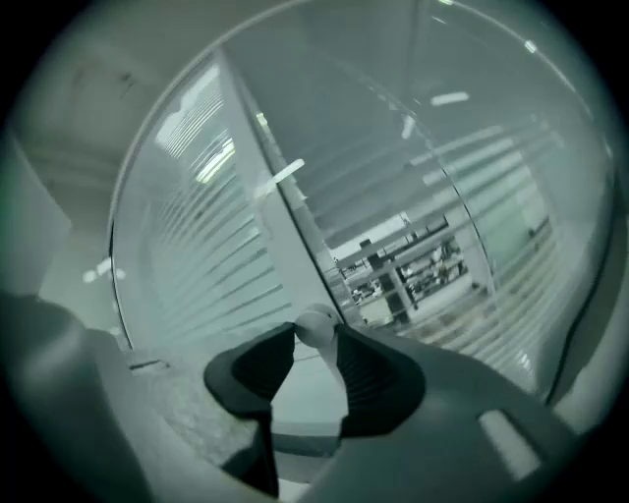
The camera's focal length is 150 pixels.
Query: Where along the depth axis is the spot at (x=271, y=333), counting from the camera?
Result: Maybe 81 mm.
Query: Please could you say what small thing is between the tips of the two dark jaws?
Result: A small, pale, rounded knob
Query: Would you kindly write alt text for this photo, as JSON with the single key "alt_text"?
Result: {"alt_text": "Fisheye view from a gripper camera, with dark jaws in the foreground and a large, shiny, transparent curved surface beyond them."}
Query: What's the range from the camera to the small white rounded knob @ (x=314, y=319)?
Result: 102 mm or so.
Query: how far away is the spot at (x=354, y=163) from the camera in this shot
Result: Depth: 118 mm.
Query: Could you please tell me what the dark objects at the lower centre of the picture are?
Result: Black gripper fingers
